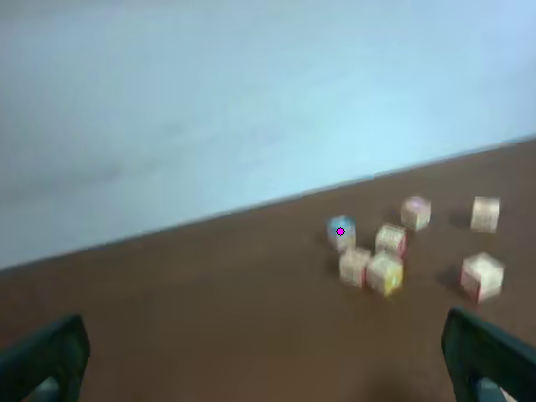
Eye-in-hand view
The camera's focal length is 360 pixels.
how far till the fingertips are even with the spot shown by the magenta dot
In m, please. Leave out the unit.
0.367
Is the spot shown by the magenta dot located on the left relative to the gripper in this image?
Nope.
